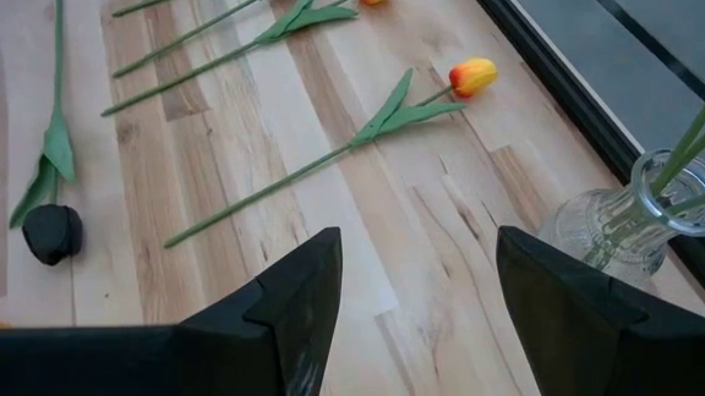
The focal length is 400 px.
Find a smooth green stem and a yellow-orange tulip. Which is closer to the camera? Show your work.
Smooth green stem: at (224, 213), depth ≈ 32.3 cm
Yellow-orange tulip: at (474, 73), depth ≈ 37.0 cm
Comparison: 32.3 < 37.0
Answer: smooth green stem
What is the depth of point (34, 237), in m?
0.280
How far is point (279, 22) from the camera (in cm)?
41.9
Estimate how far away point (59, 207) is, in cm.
29.4
